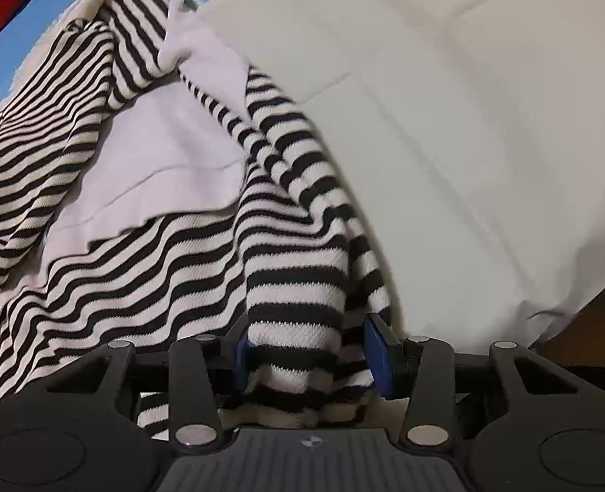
As far as I can tell, the spot at (66, 3) is 49 centimetres from the camera.
Seen from the camera, the spot at (299, 100) lies at a depth of 24 centimetres.
The camera sees the spot at (406, 263) at a depth of 19 centimetres.
The direct distance between the spot at (299, 100) and the spot at (406, 263) works out to 13 centimetres.
The actual distance between the spot at (237, 12) and the spot at (286, 144) is close to 20 centimetres.
The spot at (3, 165) lies at roughly 28 centimetres from the camera.
The spot at (286, 144) sits 18 centimetres from the camera.
From the viewpoint of this photo, the spot at (143, 85) is 28 centimetres away.
